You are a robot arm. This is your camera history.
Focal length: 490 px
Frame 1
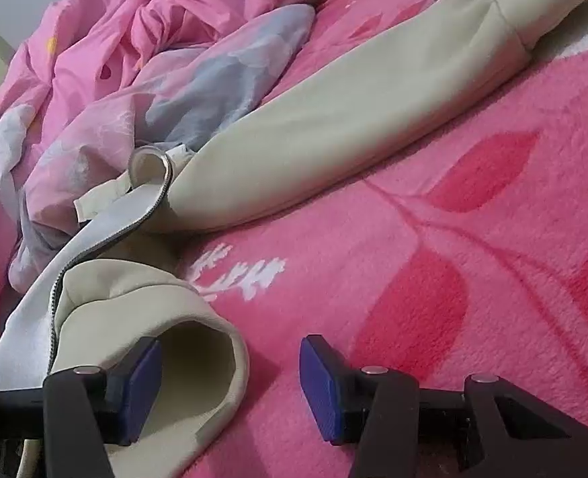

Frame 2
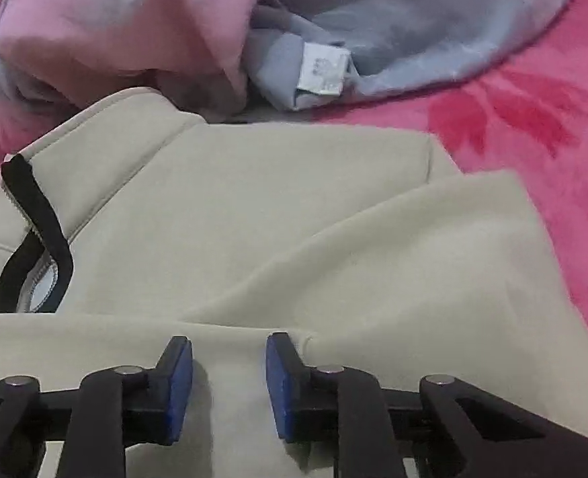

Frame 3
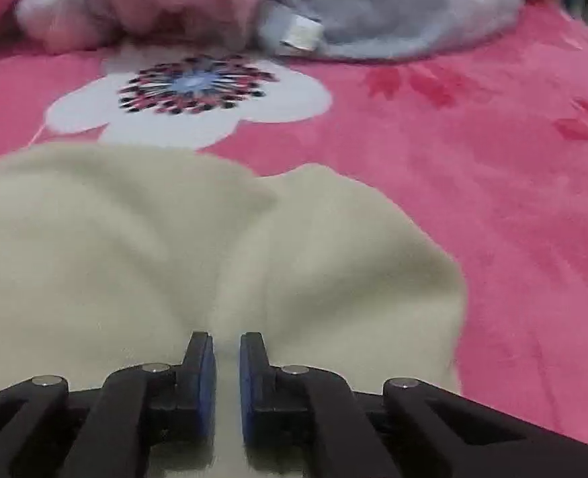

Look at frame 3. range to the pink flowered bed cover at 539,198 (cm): 27.9
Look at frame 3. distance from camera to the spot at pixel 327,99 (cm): 37.8
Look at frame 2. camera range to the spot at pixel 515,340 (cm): 11.2
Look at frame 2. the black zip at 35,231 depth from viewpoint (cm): 20.8
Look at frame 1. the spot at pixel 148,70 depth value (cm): 83.9
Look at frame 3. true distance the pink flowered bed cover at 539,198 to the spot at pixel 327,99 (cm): 17.8
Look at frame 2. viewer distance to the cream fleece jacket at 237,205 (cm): 18.3
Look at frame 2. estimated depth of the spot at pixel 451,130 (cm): 25.1
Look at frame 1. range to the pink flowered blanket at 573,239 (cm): 12.1
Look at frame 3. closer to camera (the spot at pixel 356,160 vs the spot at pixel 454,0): spot at pixel 356,160
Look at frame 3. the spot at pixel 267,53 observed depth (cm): 43.3
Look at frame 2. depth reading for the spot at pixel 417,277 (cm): 13.3
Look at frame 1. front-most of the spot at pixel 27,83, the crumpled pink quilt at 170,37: spot at pixel 27,83
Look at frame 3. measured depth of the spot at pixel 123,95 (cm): 39.6
